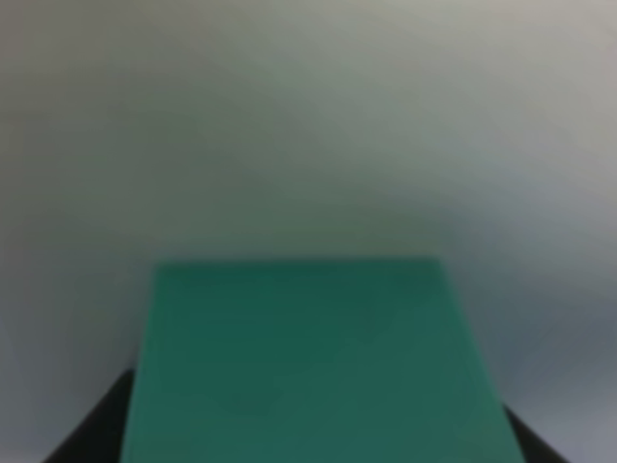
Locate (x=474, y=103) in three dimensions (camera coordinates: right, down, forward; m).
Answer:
(0.022, -0.017, 0.104)

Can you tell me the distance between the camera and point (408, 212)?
0.373 feet

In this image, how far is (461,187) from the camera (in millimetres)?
111

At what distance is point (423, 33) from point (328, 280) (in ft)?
0.122

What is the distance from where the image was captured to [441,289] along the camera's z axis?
11.4 cm

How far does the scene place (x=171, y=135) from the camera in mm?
104

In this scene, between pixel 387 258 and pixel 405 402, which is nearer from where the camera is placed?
pixel 405 402

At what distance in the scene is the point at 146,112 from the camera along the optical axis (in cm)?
10.2

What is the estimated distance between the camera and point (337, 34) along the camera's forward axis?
3.86 inches

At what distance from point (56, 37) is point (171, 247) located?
3.4cm

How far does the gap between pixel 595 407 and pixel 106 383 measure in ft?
0.264

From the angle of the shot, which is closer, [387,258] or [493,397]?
[493,397]

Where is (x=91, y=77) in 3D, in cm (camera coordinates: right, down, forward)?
(-2.8, -2.0, 10.0)

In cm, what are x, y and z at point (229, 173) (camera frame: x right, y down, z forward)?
(-1.1, -0.8, 10.8)

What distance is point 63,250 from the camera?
112mm

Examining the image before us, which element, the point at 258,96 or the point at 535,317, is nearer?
the point at 258,96

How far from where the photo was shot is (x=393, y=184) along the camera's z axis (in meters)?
0.111

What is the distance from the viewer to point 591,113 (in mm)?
106

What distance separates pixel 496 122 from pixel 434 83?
0.011 meters

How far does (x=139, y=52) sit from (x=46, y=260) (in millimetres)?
35

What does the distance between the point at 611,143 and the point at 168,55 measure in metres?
0.060
